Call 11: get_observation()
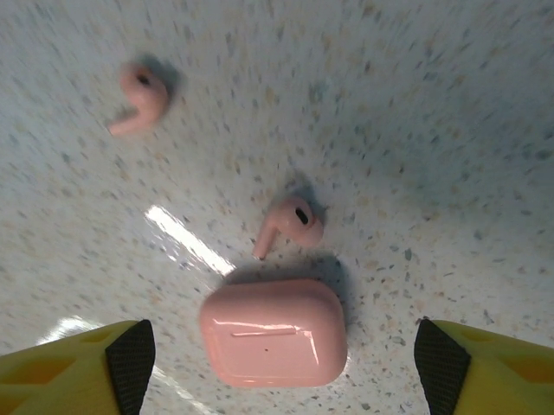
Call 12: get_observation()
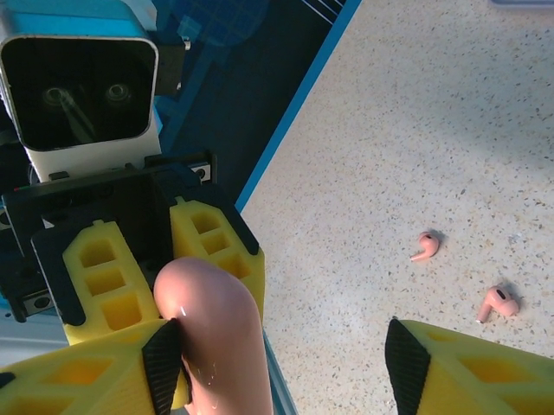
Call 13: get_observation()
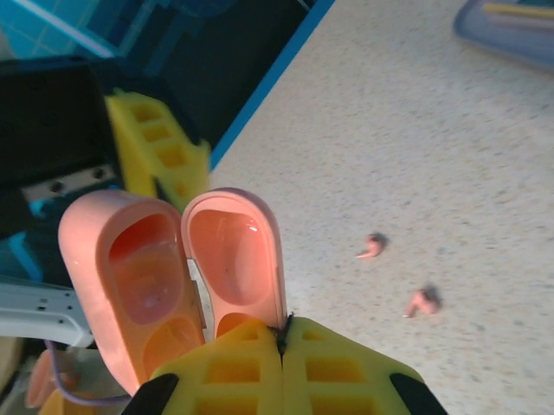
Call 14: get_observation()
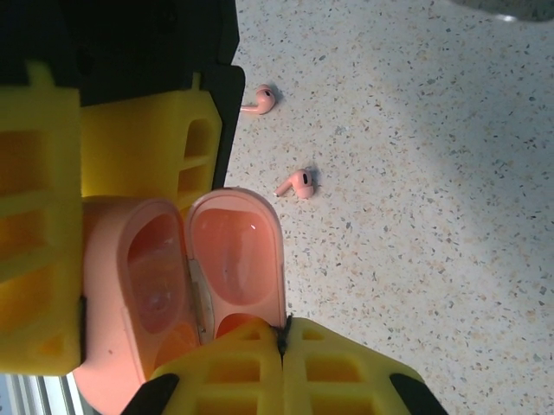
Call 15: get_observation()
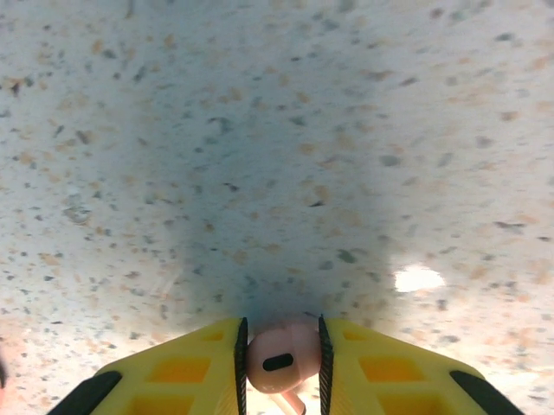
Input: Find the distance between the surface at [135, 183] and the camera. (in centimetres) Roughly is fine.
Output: 9
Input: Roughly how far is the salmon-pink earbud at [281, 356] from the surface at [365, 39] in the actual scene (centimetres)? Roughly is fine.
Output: 8
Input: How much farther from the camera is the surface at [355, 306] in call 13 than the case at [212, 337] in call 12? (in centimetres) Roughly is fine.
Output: 27
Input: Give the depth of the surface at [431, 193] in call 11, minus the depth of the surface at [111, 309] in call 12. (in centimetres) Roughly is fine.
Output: 3
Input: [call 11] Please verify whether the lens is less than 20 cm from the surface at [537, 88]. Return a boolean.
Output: True
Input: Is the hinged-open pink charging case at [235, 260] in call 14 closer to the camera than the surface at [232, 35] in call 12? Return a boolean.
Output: True
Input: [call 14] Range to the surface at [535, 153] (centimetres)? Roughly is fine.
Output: 21
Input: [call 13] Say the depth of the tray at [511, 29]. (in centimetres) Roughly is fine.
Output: 34
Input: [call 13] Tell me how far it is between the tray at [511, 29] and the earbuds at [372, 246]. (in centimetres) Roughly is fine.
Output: 26
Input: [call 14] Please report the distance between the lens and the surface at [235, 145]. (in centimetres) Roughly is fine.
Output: 29
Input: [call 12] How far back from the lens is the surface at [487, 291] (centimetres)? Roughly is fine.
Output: 26
